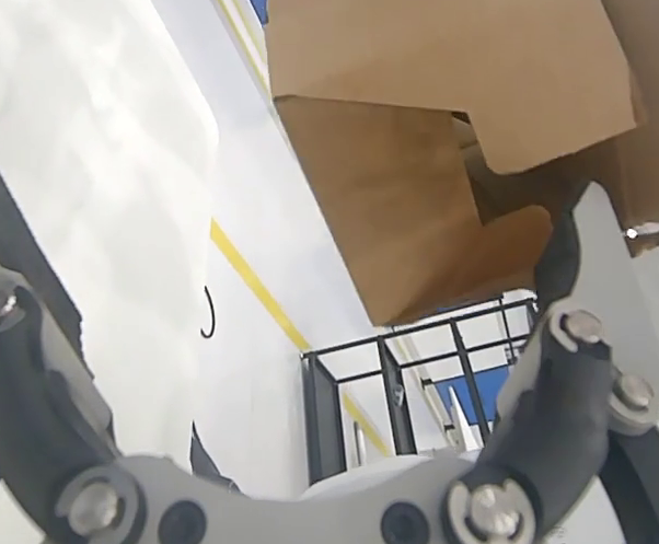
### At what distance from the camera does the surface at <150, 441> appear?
37.5 centimeters

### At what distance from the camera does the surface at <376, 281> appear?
15.8 centimeters

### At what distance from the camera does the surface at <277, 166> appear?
312.8 centimeters

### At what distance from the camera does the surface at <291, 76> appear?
12.5 centimeters

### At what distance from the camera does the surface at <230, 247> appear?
217.8 centimeters

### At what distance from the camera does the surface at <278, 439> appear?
220.0 centimeters

